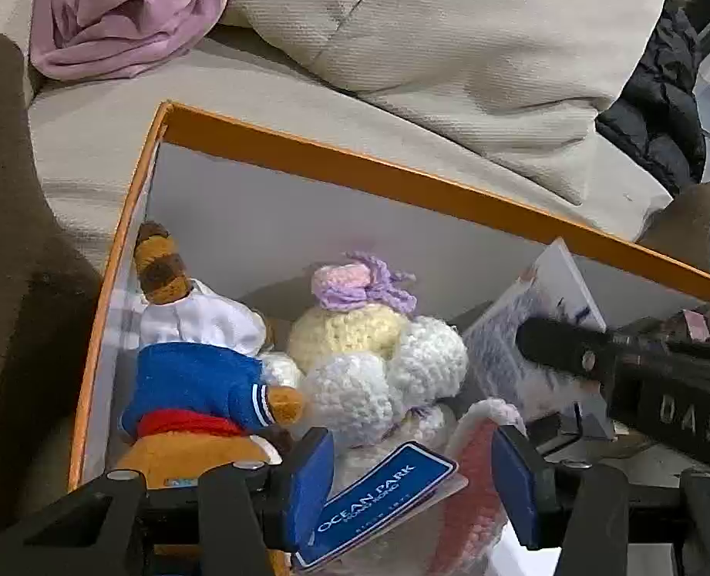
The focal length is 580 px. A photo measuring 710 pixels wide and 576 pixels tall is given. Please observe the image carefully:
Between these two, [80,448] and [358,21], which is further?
[358,21]

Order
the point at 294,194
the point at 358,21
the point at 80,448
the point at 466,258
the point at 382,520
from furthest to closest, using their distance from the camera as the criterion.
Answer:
the point at 358,21 → the point at 466,258 → the point at 294,194 → the point at 382,520 → the point at 80,448

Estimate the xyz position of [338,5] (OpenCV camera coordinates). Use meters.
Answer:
(-0.015, -0.189, 0.351)

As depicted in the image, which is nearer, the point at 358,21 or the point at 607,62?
the point at 358,21

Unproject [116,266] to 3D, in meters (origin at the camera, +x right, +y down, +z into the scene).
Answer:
(-0.061, -0.006, 0.138)

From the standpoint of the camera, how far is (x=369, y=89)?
382mm

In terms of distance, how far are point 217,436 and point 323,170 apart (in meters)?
0.097

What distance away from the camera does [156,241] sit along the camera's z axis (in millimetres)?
195

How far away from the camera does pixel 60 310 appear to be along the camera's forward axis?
0.221 meters

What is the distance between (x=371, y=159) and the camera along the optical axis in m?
0.193

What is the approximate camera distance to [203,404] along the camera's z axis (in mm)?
186

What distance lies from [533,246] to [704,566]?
0.605 feet

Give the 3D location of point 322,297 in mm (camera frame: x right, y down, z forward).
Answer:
(-12, 4, 218)

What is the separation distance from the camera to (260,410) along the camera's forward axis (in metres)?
0.188

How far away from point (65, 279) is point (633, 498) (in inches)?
8.96

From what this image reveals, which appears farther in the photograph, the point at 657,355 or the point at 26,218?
the point at 26,218

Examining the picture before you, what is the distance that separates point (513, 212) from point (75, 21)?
0.294 meters

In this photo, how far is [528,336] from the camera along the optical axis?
0.623ft

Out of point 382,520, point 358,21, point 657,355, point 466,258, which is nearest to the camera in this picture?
point 657,355

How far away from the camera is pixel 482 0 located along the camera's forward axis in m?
0.364

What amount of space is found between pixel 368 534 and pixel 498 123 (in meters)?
0.316

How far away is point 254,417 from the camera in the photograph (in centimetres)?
18.7

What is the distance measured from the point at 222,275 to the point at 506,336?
115 mm
